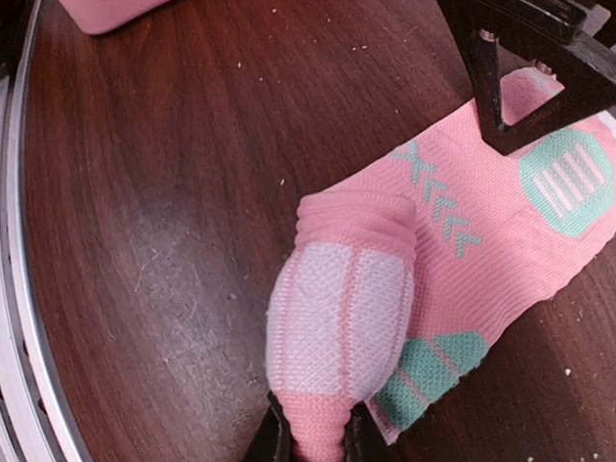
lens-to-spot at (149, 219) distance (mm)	126
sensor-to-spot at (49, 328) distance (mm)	113
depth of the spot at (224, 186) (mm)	130
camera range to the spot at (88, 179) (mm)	133
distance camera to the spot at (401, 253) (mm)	94
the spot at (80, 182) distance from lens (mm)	133
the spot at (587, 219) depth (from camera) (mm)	115
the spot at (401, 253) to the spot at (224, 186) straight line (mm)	75
